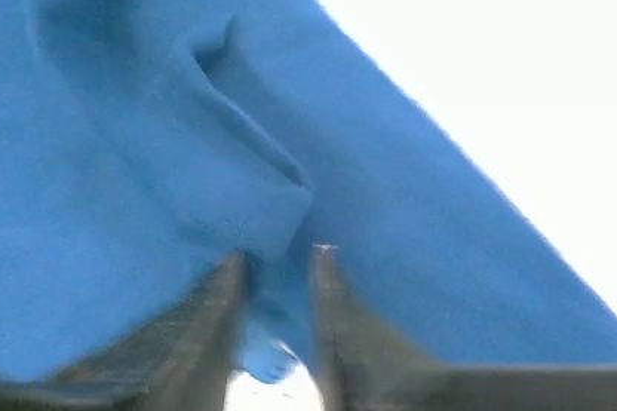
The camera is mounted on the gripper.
Are you pointing at the navy cloth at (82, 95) closely enough that the miss is under 3 cm?
no
What's the along-axis gap between the gripper tips and the navy cloth in cm? Number only.
6
